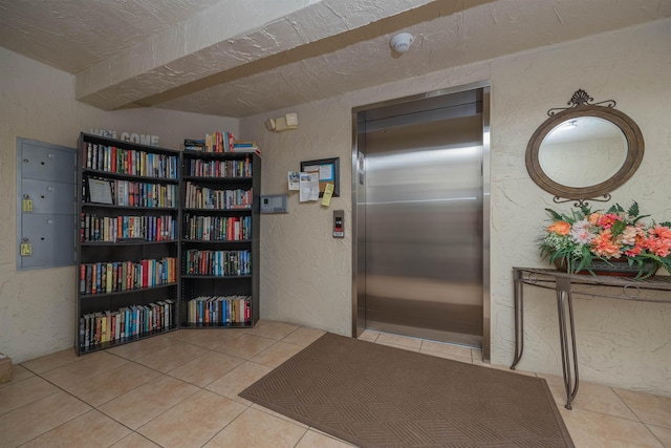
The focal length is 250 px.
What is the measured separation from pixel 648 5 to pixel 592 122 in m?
0.63

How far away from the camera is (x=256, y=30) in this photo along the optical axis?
144 cm

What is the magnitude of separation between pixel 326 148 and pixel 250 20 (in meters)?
1.25

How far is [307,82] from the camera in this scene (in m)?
2.27

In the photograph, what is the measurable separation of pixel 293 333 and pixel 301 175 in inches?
62.4

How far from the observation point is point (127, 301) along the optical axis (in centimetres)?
250

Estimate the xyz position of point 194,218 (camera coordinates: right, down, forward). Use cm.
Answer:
(-149, -6, 266)

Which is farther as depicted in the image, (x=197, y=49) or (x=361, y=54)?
(x=361, y=54)

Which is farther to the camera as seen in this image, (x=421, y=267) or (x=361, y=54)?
(x=421, y=267)

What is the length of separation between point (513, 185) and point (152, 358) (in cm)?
311

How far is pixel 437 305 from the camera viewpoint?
2.35 metres

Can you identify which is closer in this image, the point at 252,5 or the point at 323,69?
the point at 252,5

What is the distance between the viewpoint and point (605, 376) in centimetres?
169

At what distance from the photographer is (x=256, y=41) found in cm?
152

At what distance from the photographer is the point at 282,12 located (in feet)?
4.39

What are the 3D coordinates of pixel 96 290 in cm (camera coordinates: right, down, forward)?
(-204, 57, 216)

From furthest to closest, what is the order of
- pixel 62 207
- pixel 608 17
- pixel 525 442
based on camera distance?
pixel 62 207 → pixel 608 17 → pixel 525 442

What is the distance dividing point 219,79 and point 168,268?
1.87 meters

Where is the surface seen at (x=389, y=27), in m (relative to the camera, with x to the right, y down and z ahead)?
(0.35, -1.26, 1.63)

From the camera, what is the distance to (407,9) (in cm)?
130

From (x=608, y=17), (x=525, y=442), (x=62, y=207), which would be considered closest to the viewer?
(x=525, y=442)

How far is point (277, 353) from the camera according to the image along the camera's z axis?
2.13 metres

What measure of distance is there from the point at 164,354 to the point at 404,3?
2930 mm
